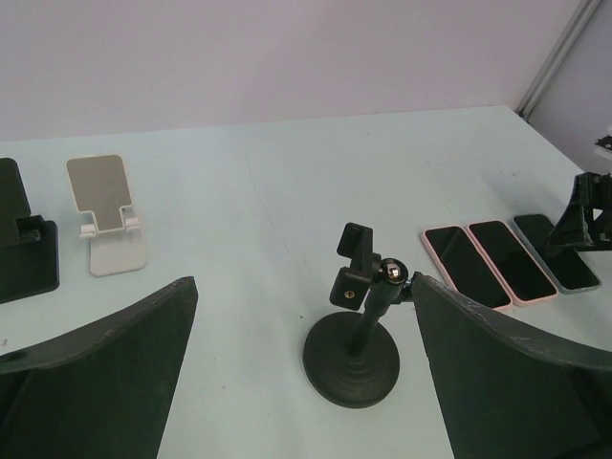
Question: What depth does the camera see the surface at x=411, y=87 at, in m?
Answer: 0.783 m

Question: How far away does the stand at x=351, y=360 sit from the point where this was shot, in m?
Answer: 0.419 m

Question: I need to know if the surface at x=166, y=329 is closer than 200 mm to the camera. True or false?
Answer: True

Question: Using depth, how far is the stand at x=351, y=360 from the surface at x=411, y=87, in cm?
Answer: 60.2 cm

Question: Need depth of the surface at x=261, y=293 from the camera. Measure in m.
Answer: 0.478 m

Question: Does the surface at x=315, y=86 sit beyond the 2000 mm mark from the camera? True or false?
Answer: False

